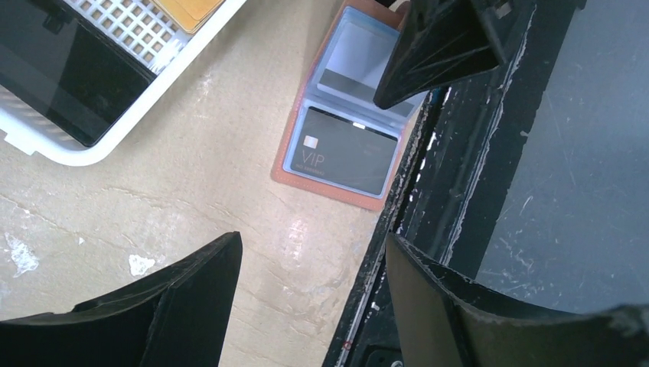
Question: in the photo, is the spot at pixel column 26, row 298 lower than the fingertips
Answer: yes

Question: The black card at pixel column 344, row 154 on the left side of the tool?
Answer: no

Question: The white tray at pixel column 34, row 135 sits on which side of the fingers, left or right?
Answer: left

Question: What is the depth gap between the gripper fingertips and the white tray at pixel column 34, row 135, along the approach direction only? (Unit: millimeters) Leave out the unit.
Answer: 62

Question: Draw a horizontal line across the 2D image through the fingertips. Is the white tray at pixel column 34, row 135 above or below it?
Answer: above

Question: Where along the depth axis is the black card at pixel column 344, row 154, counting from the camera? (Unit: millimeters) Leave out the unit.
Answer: 276

